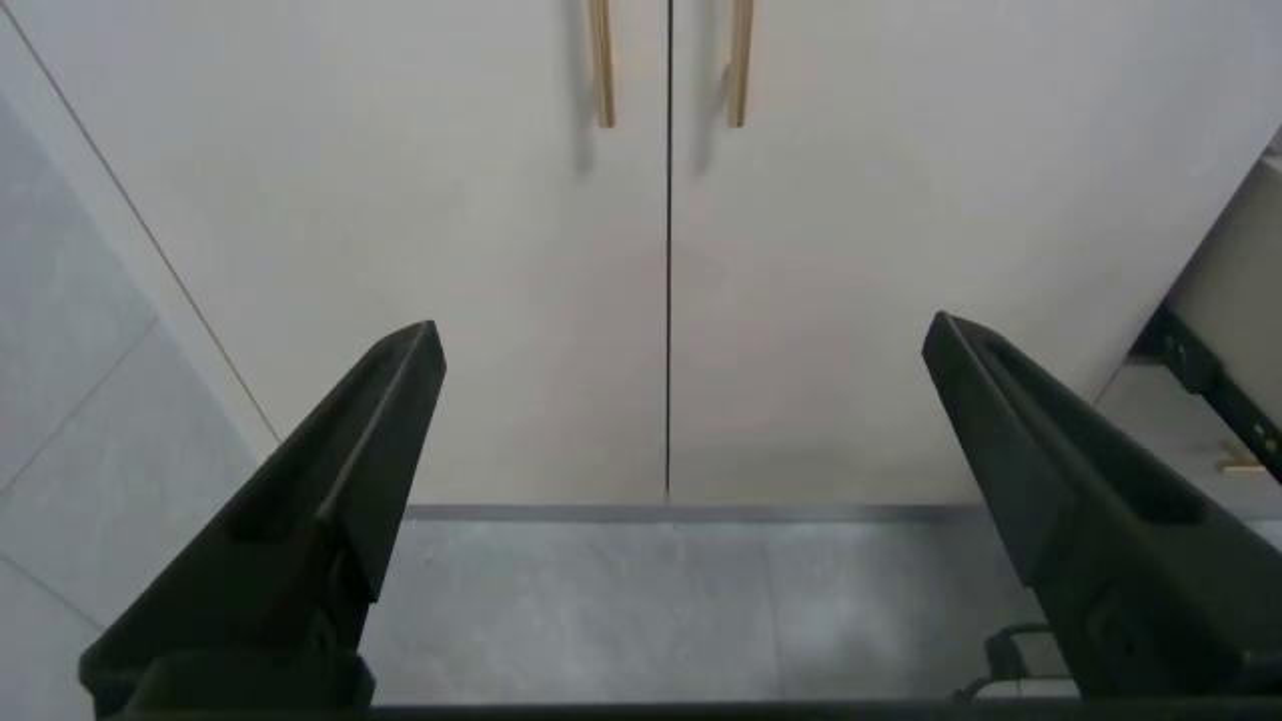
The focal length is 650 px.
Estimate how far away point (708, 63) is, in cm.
37.1
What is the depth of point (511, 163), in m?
0.41
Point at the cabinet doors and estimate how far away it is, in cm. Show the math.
Location: (842, 281)
Edges: (674, 252), (1192, 252)
Span in pixels = 1192 - 674 = 518 px
Physical span: about 38.0 cm
Depth = focal length * physical span / span in pixels = 650 * 38.0 / 518 = 47.7 cm
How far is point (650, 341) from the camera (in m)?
0.52
